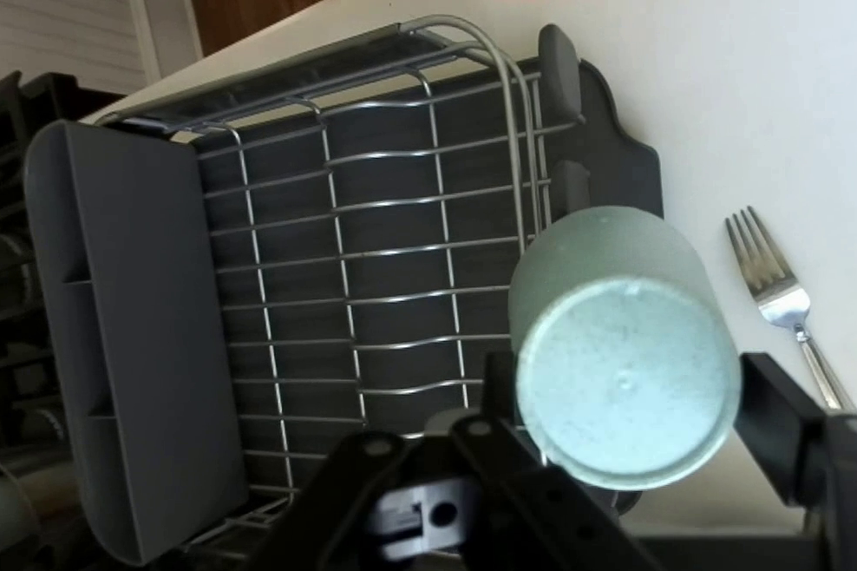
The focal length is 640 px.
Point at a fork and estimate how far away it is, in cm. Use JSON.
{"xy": [779, 293], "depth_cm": 37.8}
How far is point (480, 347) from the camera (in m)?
0.429
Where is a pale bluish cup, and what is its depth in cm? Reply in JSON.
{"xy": [629, 378], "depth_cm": 15.5}
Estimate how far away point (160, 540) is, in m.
0.461
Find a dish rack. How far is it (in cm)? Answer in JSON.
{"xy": [378, 196], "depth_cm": 44.8}
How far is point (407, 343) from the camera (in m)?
0.454
